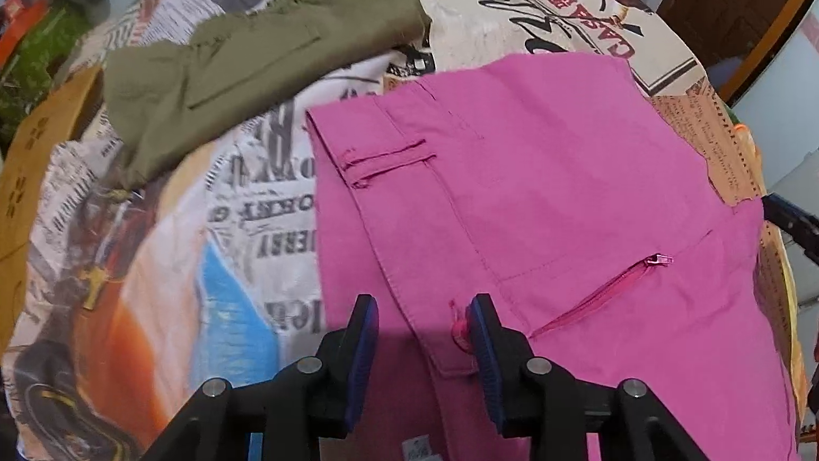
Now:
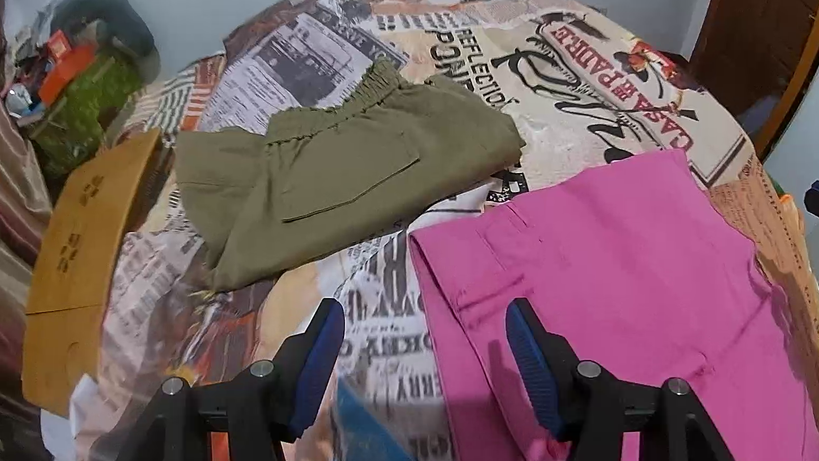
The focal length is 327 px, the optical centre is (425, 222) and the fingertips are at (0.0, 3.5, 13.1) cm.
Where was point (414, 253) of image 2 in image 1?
[308, 128]
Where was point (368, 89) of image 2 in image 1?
out of view
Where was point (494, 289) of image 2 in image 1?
[388, 150]
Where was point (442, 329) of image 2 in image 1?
[328, 194]
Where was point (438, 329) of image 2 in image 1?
[324, 195]
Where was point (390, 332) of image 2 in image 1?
[268, 197]
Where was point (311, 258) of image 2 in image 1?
[210, 138]
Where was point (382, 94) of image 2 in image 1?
out of view
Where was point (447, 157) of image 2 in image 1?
[347, 34]
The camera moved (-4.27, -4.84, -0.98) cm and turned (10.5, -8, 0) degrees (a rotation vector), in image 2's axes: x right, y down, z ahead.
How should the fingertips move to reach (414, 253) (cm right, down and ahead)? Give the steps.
Match in image 1: (308, 128)
Lens distortion: too large to triangulate
Estimated depth: about 21.1 cm
Right of the camera = (x - centre x) * depth / focal length = (414 - 425) * 21.1 / 327 = -0.7 cm
Down from the camera = (y - centre y) * depth / focal length = (253 - 222) * 21.1 / 327 = 2.0 cm
Offset = (right, down, depth) - fingertips = (-0.7, 2.0, 21.1) - (0.0, 3.5, 13.1) = (-0.7, -1.5, 8.0) cm
Would closing now pinch that exact spot? no
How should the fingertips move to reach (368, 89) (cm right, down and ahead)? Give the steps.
Match in image 1: out of view, so can't triangulate
Estimated depth: about 32.0 cm
Right of the camera: about -6.0 cm
Down from the camera: about -13.9 cm
Offset = (right, down, depth) - fingertips = (-6.0, -13.9, 32.0) - (0.0, 3.5, 13.1) = (-6.0, -17.4, 18.9) cm
Would closing now pinch that exact spot? no
